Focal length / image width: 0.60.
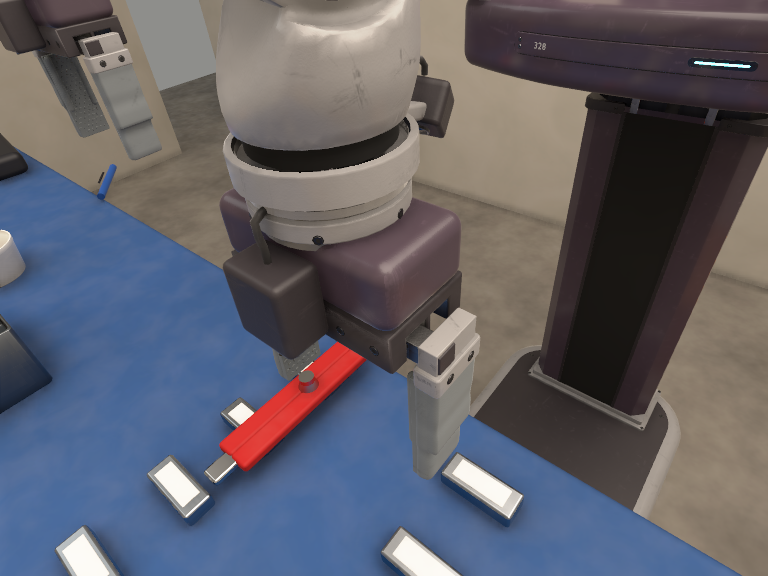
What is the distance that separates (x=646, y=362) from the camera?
0.92 metres

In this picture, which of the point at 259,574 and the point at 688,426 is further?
the point at 688,426

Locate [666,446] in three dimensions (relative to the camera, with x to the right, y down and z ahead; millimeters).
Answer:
(587, 329, 980)

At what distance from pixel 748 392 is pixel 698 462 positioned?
0.32m

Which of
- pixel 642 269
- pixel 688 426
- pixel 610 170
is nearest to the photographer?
pixel 610 170

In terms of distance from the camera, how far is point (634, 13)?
0.43 m

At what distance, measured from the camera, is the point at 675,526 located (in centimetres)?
108.9

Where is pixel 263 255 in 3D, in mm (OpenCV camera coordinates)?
(-43, -12, 169)

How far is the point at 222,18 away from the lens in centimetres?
15.3

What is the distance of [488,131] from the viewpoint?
2.04 m

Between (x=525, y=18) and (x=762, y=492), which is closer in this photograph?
(x=525, y=18)

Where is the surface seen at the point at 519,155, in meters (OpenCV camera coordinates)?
(0.576, -0.563, 2.006)

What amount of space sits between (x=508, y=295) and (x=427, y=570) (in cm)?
145.5

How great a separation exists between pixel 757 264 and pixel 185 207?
2495mm

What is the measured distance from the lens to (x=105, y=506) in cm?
44.4

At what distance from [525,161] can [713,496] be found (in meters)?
1.37

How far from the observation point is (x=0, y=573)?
0.41 meters

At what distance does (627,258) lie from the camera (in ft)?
2.71

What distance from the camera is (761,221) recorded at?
1.56m

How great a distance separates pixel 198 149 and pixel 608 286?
284.6 centimetres

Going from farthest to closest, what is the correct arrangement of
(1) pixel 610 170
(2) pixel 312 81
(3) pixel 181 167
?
(3) pixel 181 167
(1) pixel 610 170
(2) pixel 312 81

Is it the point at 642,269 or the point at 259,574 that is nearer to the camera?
the point at 259,574

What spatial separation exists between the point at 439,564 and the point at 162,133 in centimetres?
309.5
